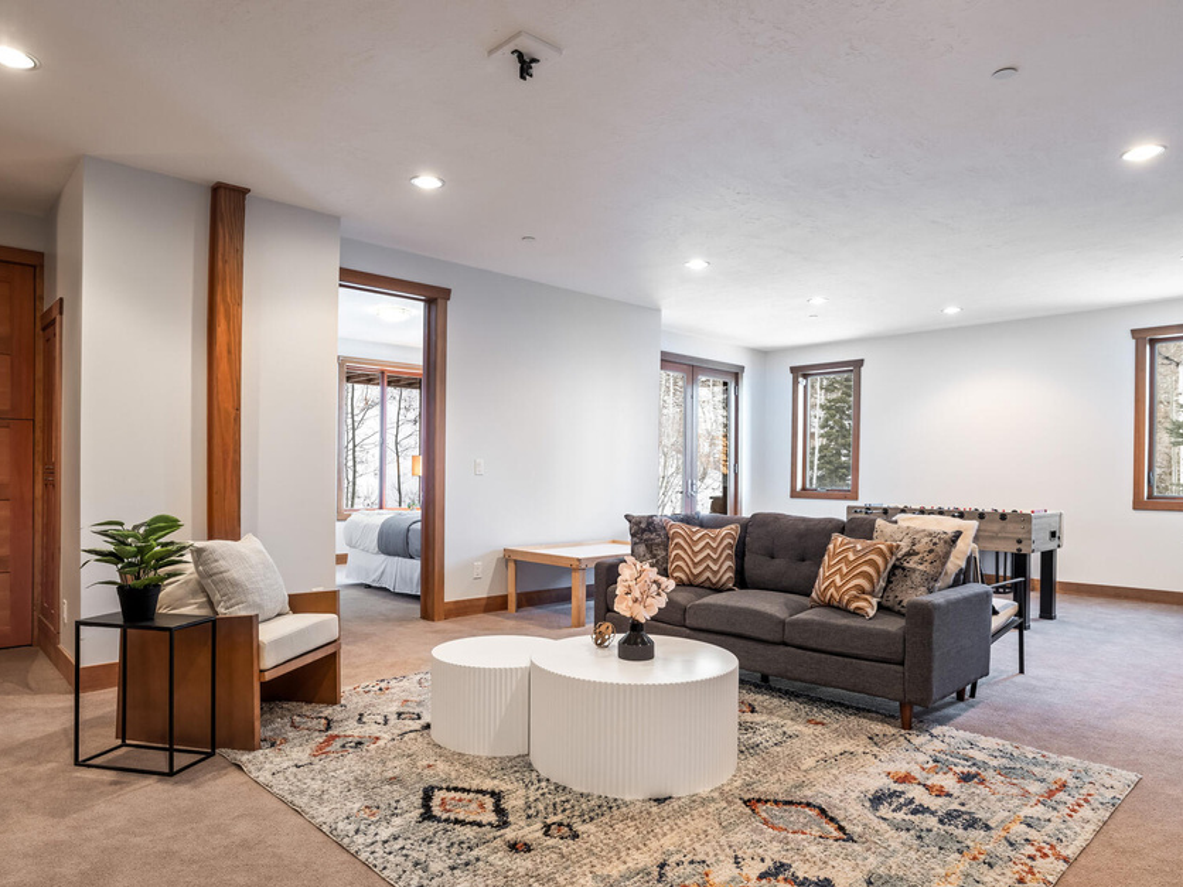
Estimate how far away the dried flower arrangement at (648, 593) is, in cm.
291.2
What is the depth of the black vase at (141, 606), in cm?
292.0
